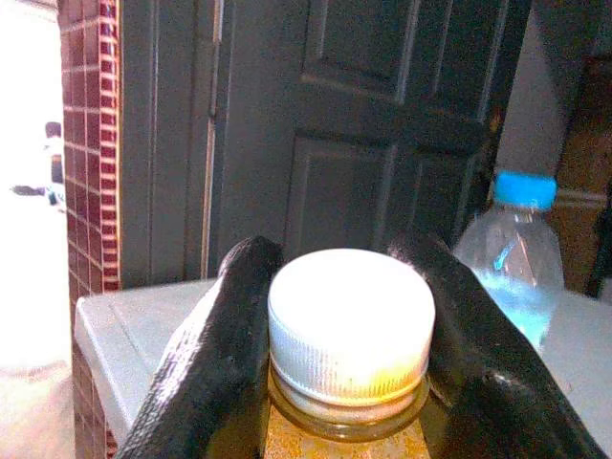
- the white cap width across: 26 millimeters
